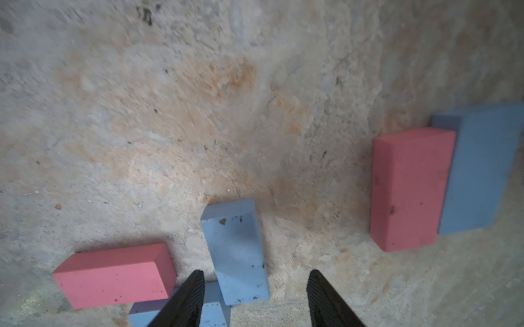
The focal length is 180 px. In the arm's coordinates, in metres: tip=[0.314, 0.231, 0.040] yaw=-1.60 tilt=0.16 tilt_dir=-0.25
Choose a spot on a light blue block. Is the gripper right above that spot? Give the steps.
Light blue block: pixel (235, 252)
Spot straight below the gripper: (254, 259)
Error right in the picture ≈ -0.011 m
Error up in the picture ≈ 0.005 m
Picture right, in the arm's axes = (cos(yaw), sin(yaw)) = (cos(-1.60), sin(-1.60)) = (-0.029, -1.000)
Picture up, in the arm's axes = (-sin(yaw), cos(yaw)) = (1.000, -0.029)
Move = error right × picture right + error up × picture up = -0.011 × (-0.029, -1.000) + 0.005 × (1.000, -0.029) = (0.005, 0.011) m
Goal = tip + move = (0.314, 0.231) + (0.005, 0.011) = (0.319, 0.242) m
Distance to move = √(0.005² + 0.011²) = 0.012 m
Lined up (within 0.02 m)? 0.012 < 0.02, so yes
